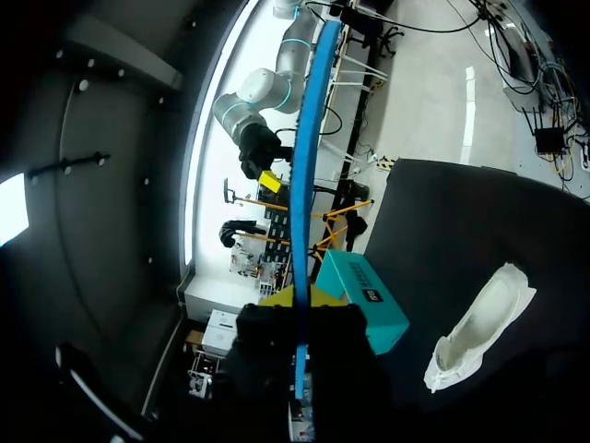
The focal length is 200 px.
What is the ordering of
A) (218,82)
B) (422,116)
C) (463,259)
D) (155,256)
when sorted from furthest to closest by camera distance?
(155,256) → (218,82) → (422,116) → (463,259)

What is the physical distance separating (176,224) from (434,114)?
3785 mm

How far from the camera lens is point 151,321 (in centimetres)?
206.4

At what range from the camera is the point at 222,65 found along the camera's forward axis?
2.223 metres

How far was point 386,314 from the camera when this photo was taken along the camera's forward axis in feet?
1.387

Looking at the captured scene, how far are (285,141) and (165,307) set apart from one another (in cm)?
350.5

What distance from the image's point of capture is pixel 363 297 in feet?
1.577

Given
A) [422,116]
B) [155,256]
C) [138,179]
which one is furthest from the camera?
[155,256]

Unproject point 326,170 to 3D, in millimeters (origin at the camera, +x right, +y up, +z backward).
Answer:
(460, 783, -3132)

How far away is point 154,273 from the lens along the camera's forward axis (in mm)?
2721

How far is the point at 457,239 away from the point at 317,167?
290.6 cm

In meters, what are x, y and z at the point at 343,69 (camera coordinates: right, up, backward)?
(0.690, 2.299, -2.324)

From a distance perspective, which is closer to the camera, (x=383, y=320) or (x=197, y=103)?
(x=383, y=320)

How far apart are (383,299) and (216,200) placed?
3.111 meters

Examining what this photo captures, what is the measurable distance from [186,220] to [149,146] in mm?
1391

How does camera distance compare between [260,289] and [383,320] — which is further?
[260,289]

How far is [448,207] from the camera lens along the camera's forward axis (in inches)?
14.51

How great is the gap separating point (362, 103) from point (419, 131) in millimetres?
1703

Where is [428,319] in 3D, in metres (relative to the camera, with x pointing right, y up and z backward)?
(0.308, -0.244, -0.340)

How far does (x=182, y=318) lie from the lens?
287.0 cm

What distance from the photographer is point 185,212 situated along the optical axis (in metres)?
2.781

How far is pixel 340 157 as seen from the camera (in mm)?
3086

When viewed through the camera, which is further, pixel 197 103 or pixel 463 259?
pixel 197 103
